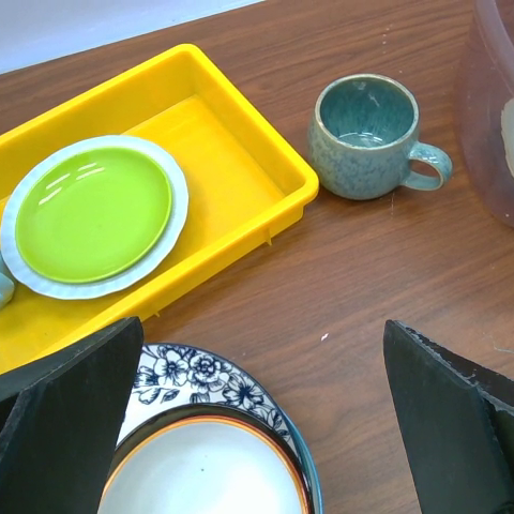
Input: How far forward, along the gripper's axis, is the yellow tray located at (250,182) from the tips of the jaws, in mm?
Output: 279 mm
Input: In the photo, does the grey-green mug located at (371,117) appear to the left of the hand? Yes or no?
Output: No
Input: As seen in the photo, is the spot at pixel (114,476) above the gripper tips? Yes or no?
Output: No
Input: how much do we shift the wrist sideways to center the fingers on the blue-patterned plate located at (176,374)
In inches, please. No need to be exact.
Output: Left by 3 in
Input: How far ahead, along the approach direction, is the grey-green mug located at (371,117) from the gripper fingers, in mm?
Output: 319 mm
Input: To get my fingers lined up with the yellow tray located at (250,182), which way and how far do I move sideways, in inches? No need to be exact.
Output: Left by 1 in
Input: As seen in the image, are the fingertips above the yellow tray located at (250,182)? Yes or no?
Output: No
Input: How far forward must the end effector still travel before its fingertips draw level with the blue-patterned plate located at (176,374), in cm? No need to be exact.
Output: 7 cm
